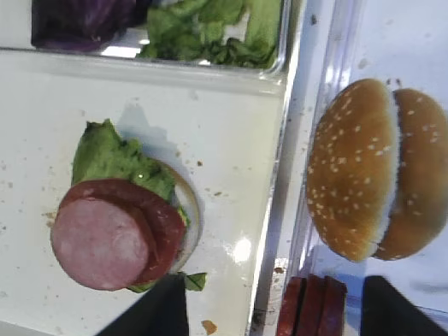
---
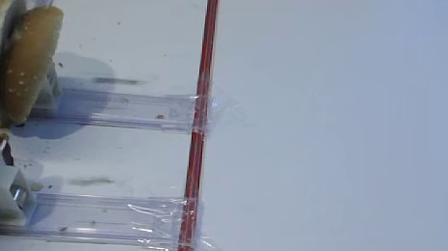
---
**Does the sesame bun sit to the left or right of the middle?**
Left

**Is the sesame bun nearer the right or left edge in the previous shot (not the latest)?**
Right

